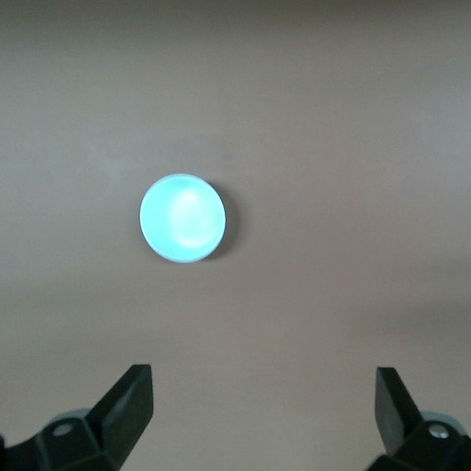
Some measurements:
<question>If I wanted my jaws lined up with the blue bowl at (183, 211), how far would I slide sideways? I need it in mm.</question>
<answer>left by 148</answer>
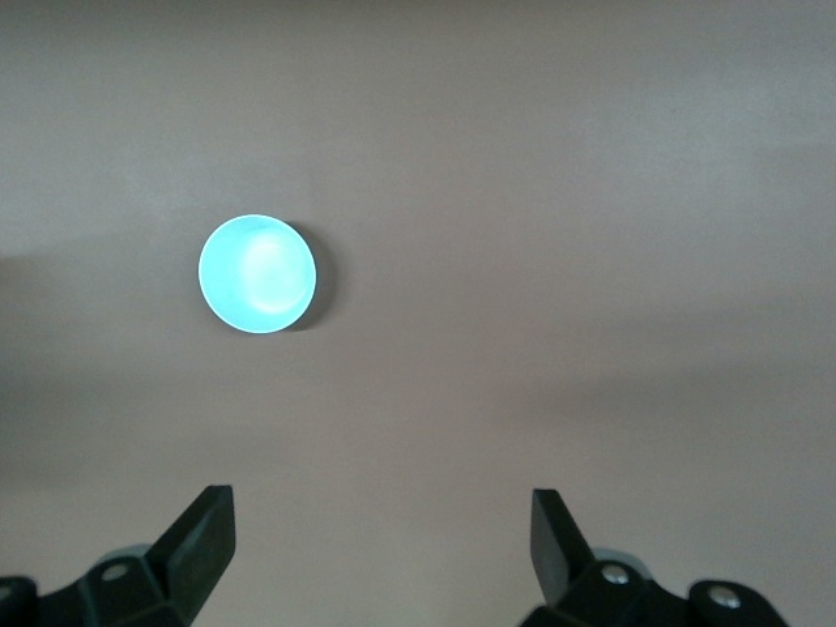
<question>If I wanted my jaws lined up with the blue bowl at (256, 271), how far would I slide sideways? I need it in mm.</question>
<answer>left by 163</answer>
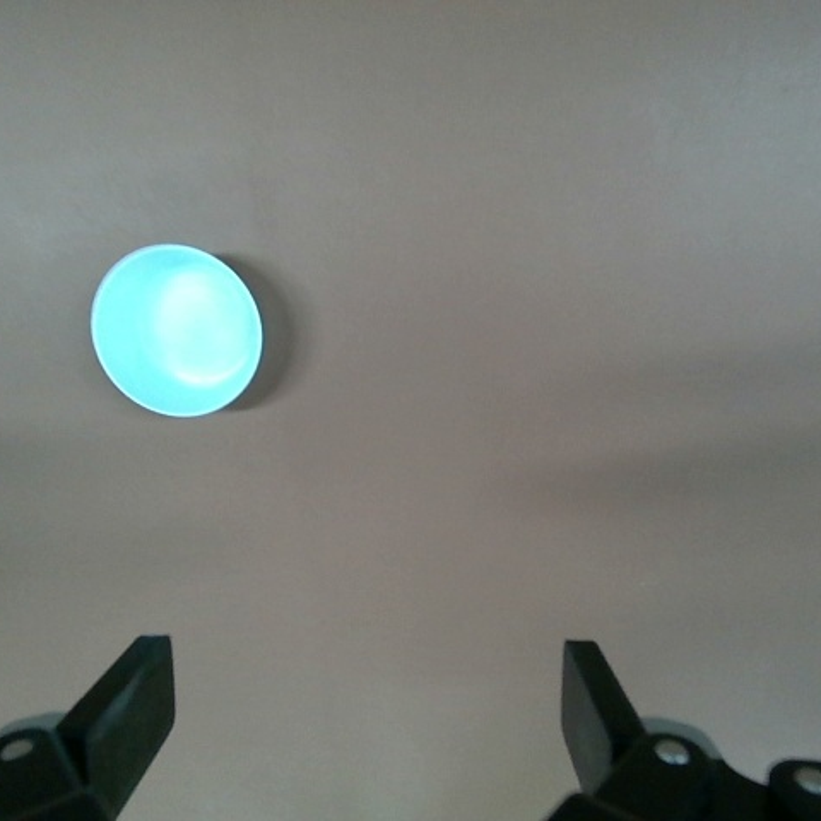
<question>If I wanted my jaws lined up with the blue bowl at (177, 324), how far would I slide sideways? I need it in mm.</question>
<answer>left by 167</answer>
